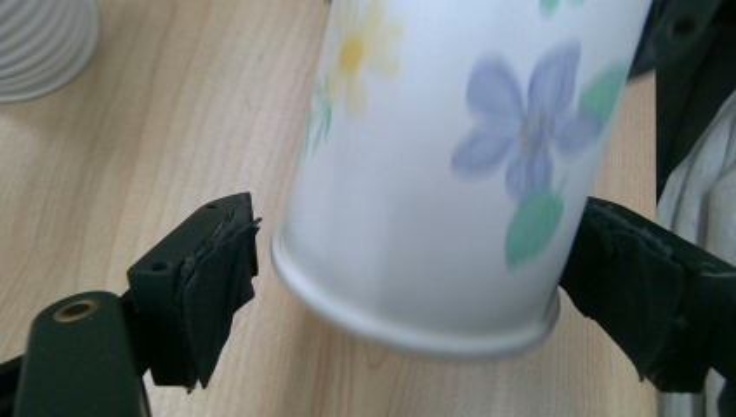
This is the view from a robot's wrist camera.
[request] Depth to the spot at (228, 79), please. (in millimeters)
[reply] It's about 178mm away.
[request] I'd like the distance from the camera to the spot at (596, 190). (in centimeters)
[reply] I'd say 18.5cm.
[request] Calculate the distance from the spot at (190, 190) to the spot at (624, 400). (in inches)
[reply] About 8.2in.
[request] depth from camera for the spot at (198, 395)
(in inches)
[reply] The spot at (198, 395) sits about 5.7in away.
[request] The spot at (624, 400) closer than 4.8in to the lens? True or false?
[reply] false
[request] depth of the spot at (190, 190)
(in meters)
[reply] Around 0.164m.
